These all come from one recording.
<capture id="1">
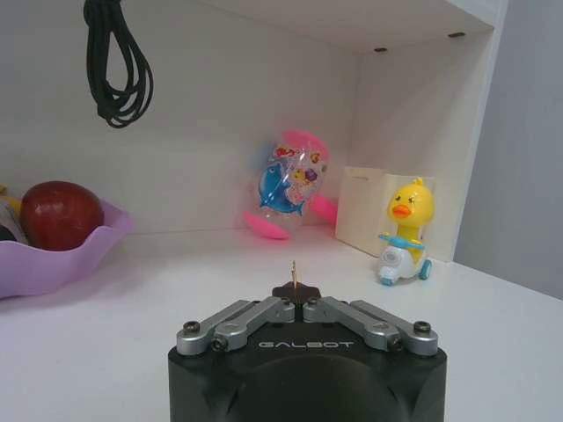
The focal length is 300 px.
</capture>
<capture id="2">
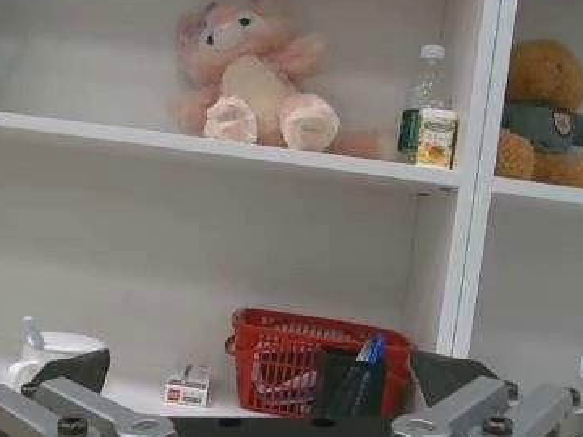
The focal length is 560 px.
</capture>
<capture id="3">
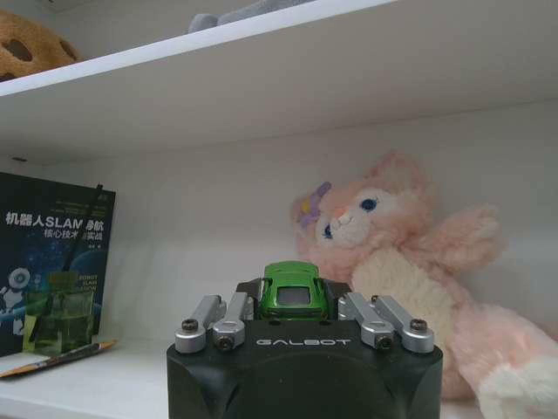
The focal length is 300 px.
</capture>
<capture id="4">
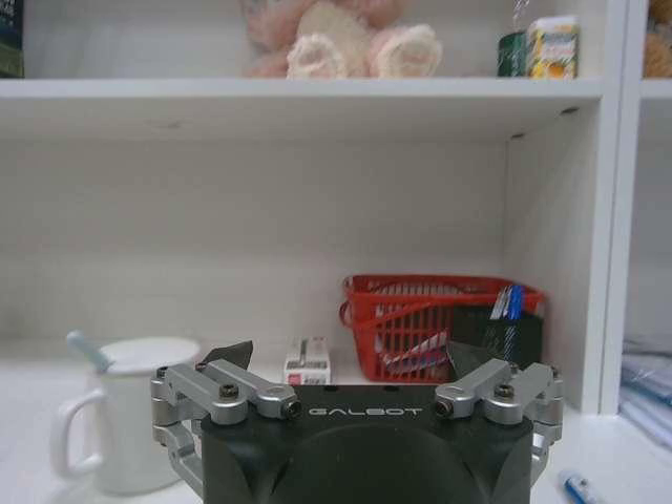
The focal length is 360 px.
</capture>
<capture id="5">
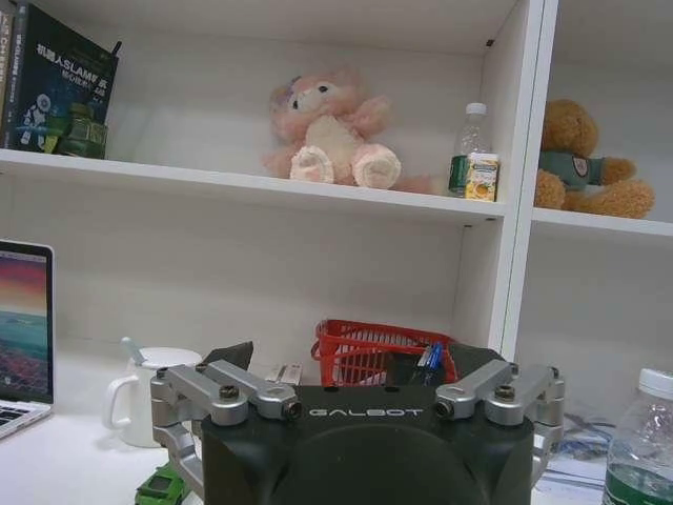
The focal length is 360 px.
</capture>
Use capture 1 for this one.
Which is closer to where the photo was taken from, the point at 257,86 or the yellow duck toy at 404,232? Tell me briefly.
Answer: The closer one is the yellow duck toy at 404,232.
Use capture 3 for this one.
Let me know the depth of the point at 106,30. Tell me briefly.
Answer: Approximately 63.3 cm.
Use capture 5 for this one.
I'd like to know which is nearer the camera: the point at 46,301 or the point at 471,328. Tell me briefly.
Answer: The point at 46,301 is the nearer one.
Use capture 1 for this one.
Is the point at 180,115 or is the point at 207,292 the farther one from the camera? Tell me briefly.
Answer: That's the point at 180,115.
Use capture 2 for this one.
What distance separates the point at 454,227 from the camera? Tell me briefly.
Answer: Roughly 73.9 cm.
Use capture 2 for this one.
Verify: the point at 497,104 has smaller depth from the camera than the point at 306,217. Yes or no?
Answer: yes
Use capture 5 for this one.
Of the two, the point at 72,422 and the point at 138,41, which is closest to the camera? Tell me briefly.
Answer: Looks like the point at 72,422.
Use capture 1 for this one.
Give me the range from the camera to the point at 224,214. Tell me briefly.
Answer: 55.5 cm, roughly.
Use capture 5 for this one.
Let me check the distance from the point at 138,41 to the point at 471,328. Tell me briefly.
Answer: Roughly 92.2 cm.
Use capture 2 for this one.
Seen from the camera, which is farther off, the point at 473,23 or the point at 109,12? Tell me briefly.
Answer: The point at 109,12 is more distant.
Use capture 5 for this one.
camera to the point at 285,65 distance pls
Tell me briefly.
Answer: Roughly 78.0 cm from the viewpoint.
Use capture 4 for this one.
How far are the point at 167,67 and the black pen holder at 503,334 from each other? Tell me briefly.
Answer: 63.5 cm
